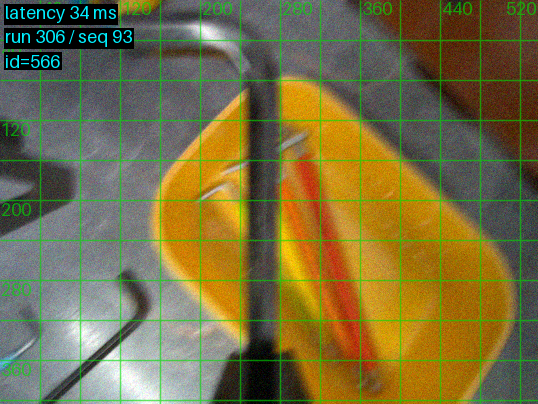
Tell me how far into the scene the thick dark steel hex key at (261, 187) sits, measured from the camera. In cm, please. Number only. 7.6
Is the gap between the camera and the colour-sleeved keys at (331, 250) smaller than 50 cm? Yes.
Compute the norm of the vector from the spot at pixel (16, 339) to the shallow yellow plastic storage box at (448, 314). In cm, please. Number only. 36.2
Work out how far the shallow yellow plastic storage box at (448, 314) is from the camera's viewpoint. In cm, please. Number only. 23.7
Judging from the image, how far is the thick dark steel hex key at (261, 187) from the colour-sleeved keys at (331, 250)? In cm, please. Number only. 17.7
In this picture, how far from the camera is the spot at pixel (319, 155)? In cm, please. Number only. 26.0
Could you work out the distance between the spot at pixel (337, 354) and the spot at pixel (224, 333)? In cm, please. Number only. 9.8
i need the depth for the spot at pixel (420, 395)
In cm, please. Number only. 20.8
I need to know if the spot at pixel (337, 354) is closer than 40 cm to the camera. Yes.
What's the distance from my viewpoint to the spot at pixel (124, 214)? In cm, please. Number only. 24.0
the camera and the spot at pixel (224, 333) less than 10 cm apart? No.
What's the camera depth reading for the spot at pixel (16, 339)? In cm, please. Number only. 21.4
